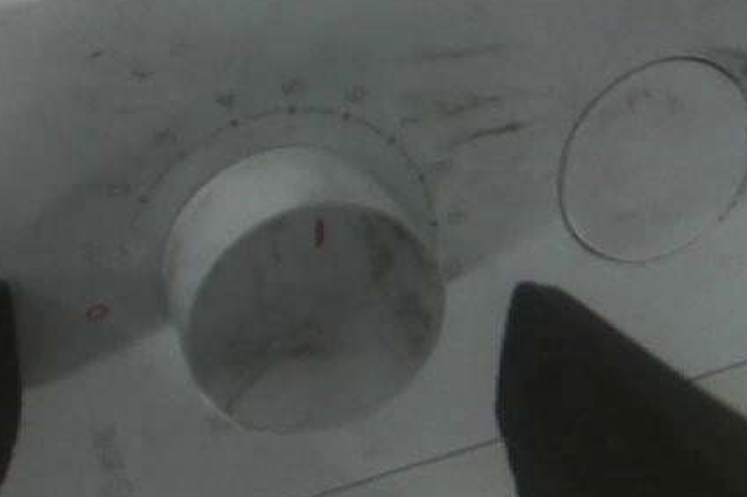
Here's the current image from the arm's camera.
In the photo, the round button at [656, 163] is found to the right of the gripper.
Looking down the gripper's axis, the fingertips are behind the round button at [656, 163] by 27 mm.
